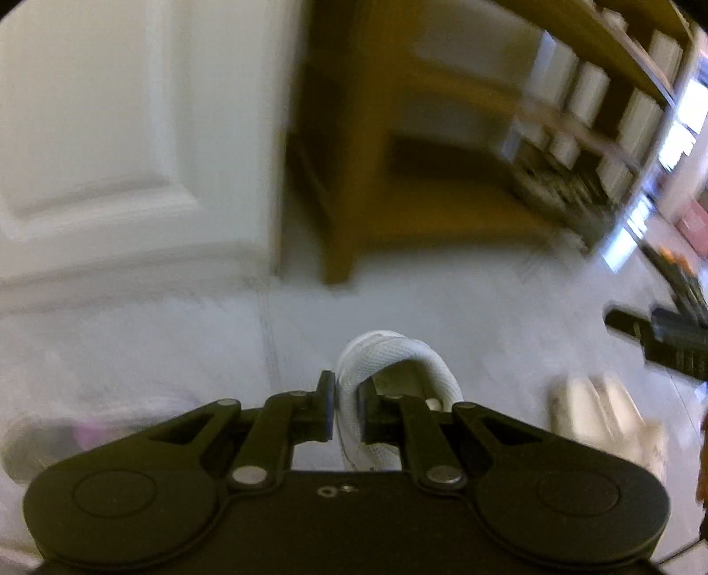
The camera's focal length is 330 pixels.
Work out how far the surface at (392, 200) is from the camera's viewpoint. -> 42.3 cm.
Is the surface at (197, 134) more remote from the camera than the surface at (430, 181)? Yes or no? -> No.
In this picture, how far from the camera is the surface at (552, 123)? -> 32.4 cm.
What's farther from the viewpoint: the surface at (89, 292) or the surface at (112, 247)? -> The surface at (89, 292).
how about the surface at (393, 276), is it farther than 20 cm from the camera
Yes or no? -> Yes.
What's the spatial distance between the surface at (89, 292) and the surface at (552, 123)? -> 66.2 cm.
